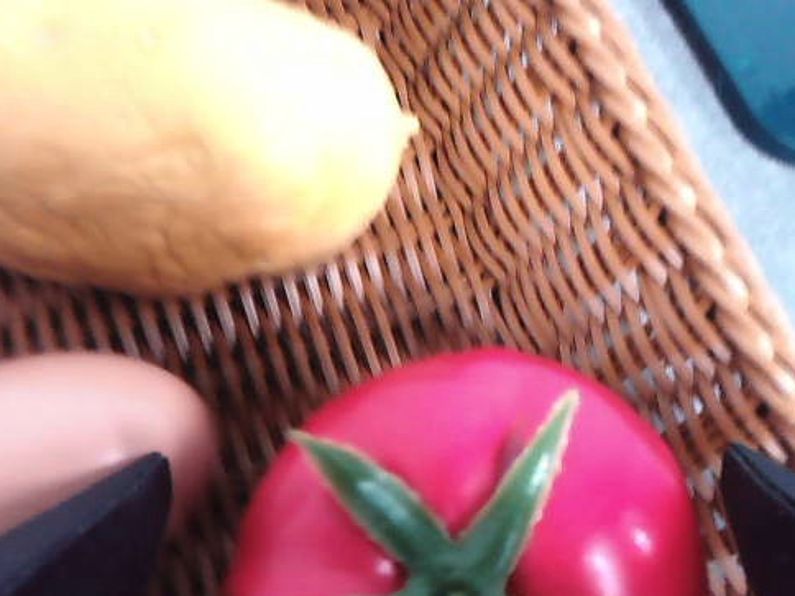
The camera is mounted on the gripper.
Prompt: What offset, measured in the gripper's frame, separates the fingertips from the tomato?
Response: 22 mm right, 3 mm down and 18 mm back in the gripper frame.

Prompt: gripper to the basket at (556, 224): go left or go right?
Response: The answer is right.

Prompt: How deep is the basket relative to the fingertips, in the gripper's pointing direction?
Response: Around 62 mm to go.

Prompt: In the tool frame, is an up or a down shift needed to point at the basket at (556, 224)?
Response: To aim directly at the basket at (556, 224), the end effector must shift, in its own frame, up.

